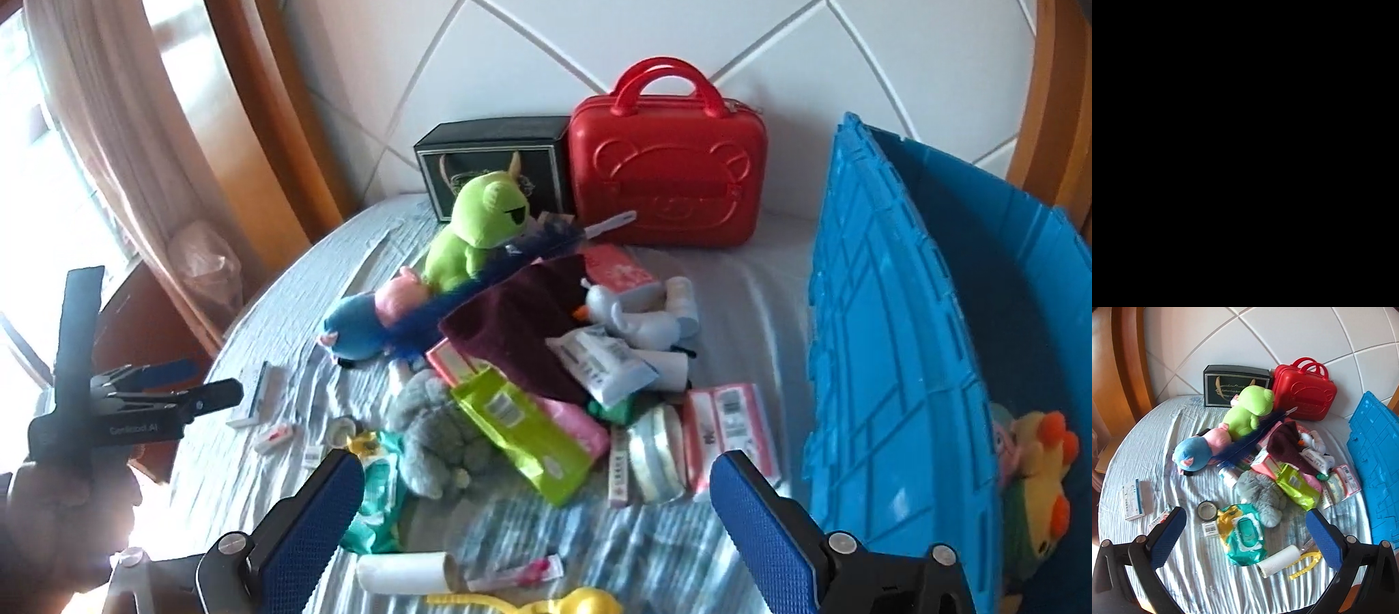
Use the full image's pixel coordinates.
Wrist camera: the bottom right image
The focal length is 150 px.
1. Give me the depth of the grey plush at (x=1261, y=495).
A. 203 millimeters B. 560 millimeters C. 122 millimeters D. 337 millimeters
D.
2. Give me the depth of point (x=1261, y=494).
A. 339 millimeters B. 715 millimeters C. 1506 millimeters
A.
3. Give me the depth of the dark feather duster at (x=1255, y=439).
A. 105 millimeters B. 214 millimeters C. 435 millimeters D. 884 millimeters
C.
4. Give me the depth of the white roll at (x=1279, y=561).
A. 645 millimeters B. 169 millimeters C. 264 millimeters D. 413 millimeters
C.
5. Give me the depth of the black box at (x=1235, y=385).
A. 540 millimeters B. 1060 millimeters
A.
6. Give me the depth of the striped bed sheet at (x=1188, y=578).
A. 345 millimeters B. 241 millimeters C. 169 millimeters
B.
